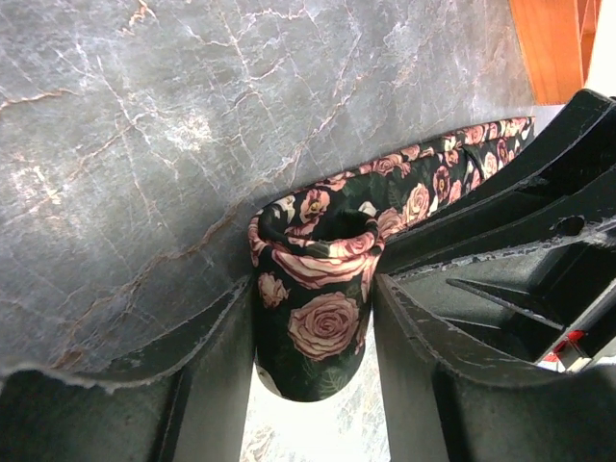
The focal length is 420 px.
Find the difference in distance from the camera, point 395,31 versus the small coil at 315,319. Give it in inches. 3 inches
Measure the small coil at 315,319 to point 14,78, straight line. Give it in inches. 4 inches
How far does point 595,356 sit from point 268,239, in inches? 6 inches
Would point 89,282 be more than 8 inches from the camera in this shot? no
